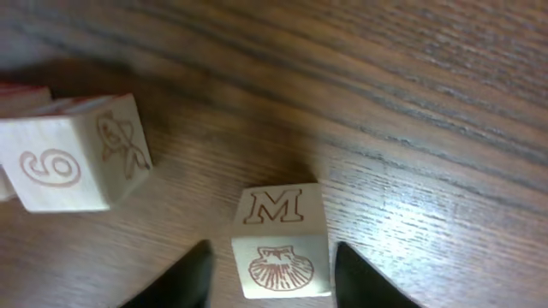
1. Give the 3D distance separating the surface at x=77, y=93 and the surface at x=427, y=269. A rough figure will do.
16 cm
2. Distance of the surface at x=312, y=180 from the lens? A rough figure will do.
11 cm
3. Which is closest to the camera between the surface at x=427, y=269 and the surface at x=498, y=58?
the surface at x=498, y=58
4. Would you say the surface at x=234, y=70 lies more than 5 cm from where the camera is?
yep
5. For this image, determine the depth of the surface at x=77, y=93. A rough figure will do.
10 cm
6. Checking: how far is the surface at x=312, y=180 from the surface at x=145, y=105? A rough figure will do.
7 cm
